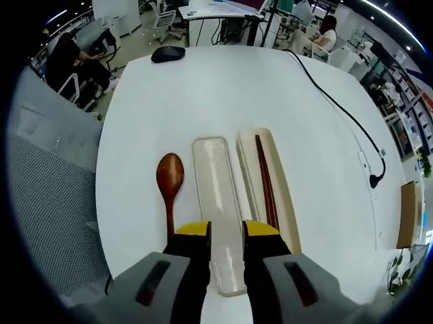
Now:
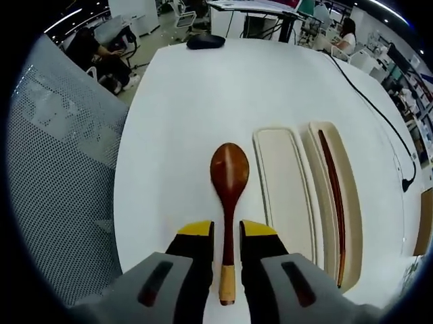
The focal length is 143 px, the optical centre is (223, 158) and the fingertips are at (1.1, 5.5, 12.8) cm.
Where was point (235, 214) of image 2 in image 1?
[173, 213]
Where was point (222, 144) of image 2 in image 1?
[166, 154]
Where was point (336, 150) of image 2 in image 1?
[271, 154]
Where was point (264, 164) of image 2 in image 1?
[197, 169]
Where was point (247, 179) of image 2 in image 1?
[182, 183]
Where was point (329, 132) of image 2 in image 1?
[265, 137]
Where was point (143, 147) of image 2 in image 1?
[113, 155]
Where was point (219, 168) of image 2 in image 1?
[162, 174]
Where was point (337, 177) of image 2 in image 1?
[270, 179]
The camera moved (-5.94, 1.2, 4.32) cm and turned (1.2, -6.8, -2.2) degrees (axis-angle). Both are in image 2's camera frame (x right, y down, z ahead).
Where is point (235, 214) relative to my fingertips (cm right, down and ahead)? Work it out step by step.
Same point in image 1: (173, 213)
Lens distortion: too large to triangulate
Estimated depth ≈ 13.4 cm
Right of the camera ≈ 1.1 cm
Down from the camera ≈ 5.6 cm
From the fingertips = (right, down, depth) - fingertips = (1.1, 5.6, 13.4) - (1.1, 5.5, 12.8) = (0.0, 0.1, 0.6) cm
Between the fingers? maybe
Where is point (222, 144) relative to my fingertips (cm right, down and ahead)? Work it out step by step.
Same point in image 1: (166, 154)
Lens distortion: too large to triangulate
Estimated depth ≈ 15.9 cm
Right of the camera = (x - centre x) × depth / focal length = (222 - 223) × 15.9 / 143 = -0.1 cm
Down from the camera = (y - centre y) × depth / focal length = (144 - 158) × 15.9 / 143 = -1.6 cm
From the fingertips = (right, down, depth) - fingertips = (-0.1, -1.6, 15.9) - (1.1, 5.5, 12.8) = (-1.2, -7.1, 3.1) cm
Between the fingers? no
